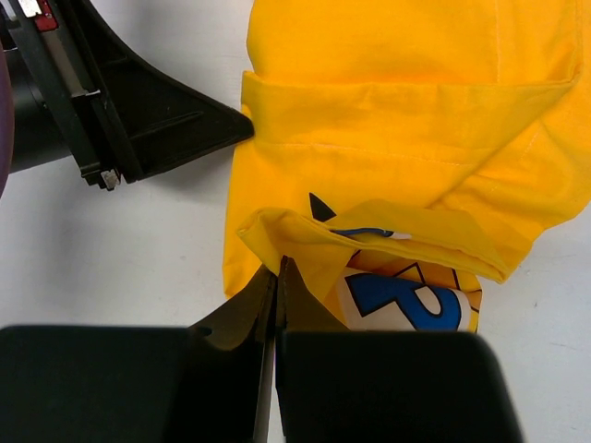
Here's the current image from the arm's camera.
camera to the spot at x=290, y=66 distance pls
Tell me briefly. Close to 21.0 cm.
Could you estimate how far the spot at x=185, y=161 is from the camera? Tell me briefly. The camera is 22.0 cm from the spot at x=185, y=161.
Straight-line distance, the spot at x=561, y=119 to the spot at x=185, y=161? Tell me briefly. Best guess: 22.3 cm.
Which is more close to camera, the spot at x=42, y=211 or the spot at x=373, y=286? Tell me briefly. It looks like the spot at x=373, y=286 is nearer.
